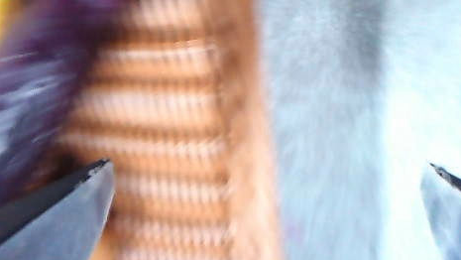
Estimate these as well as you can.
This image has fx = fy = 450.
Q: Q: fingertip offset to the eggplant at x=22, y=77 in gripper frame? In centimetres, please.
A: Move the gripper 8.4 centimeters to the left, 2.1 centimeters up and 2.5 centimeters forward.
